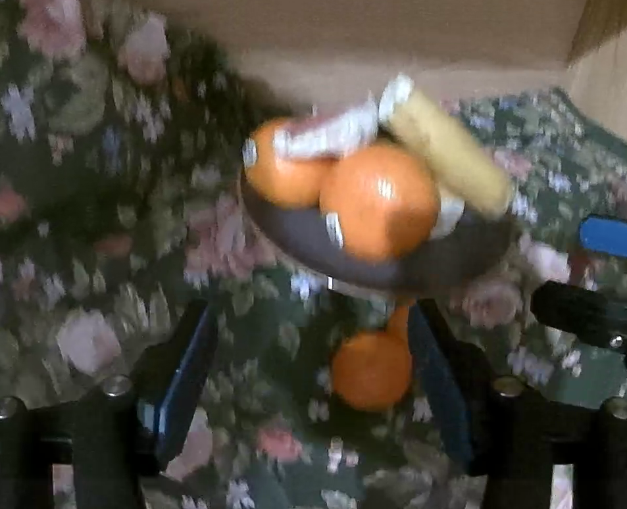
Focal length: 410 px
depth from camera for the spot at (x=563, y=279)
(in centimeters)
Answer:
It's 24.7 cm away.
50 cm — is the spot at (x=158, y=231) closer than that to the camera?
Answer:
Yes.
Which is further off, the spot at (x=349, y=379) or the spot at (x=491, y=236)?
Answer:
The spot at (x=491, y=236), I'd say.
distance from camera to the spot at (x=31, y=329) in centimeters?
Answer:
The spot at (x=31, y=329) sits about 18.2 cm away.
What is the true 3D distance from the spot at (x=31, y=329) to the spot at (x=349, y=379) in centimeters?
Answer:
Just about 17.0 cm.
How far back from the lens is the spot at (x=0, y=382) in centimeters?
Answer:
16.0 cm from the camera.
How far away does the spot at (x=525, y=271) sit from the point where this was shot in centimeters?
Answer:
Roughly 24.9 cm from the viewpoint.
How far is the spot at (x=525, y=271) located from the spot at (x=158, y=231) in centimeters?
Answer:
The distance is about 24.1 cm.
